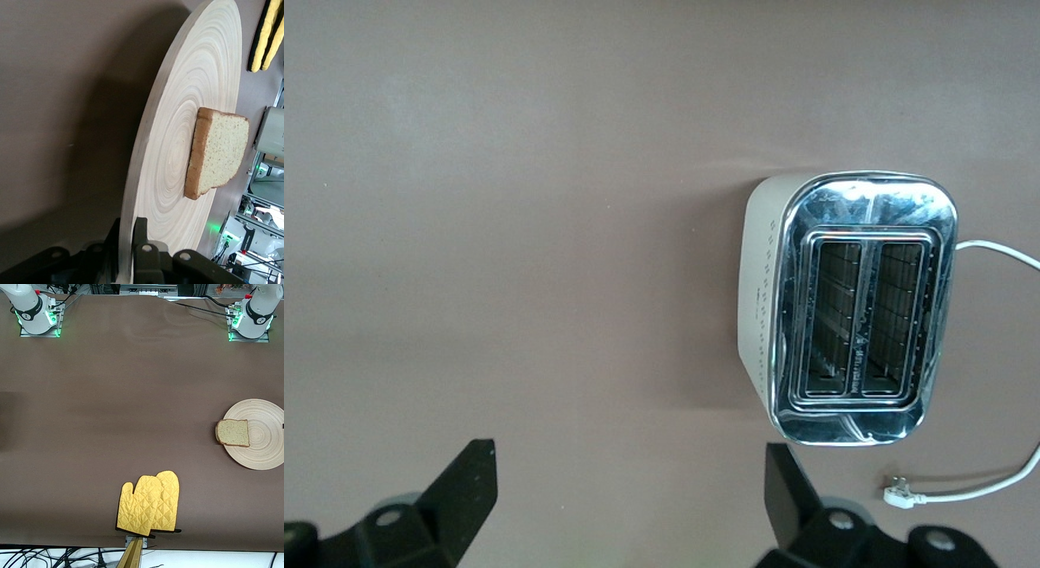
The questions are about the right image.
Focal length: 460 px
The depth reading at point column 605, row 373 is 590mm.
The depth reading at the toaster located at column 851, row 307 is 395mm.
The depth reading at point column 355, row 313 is 560mm.
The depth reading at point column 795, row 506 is 114mm.
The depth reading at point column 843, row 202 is 367mm.
